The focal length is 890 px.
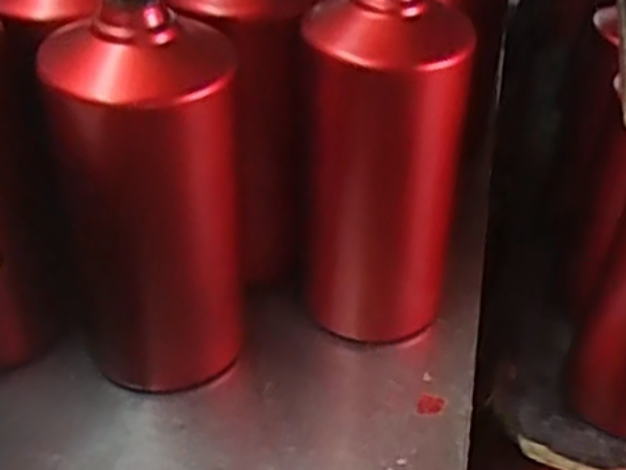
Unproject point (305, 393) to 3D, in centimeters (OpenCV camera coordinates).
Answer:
(-0.4, 8.1, 45.1)

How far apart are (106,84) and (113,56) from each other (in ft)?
0.04

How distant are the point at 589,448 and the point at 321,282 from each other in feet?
0.65

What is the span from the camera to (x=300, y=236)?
0.46 metres

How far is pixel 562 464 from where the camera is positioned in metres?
0.51

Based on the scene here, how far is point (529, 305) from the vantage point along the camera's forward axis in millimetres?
628

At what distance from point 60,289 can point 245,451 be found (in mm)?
118

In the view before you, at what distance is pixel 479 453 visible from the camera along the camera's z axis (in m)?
0.56

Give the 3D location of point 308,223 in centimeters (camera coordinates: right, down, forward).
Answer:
(-0.2, -0.6, 45.6)

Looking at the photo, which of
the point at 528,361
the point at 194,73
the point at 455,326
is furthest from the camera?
the point at 528,361

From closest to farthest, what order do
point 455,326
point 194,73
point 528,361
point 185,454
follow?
point 194,73, point 185,454, point 455,326, point 528,361

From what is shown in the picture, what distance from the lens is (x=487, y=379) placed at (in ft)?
1.83

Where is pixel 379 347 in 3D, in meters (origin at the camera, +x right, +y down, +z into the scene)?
(0.036, 0.061, 0.476)

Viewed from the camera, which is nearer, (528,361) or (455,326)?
(455,326)

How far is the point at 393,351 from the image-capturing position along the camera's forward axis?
476 millimetres

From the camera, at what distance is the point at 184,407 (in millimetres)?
445

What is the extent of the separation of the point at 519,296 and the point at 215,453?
295 mm

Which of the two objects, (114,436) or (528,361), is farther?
(528,361)

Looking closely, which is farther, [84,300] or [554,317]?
[554,317]

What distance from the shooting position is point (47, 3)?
1.398 ft

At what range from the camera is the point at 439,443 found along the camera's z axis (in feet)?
1.39

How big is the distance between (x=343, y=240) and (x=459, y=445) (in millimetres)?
119

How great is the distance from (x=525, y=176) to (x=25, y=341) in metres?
0.65
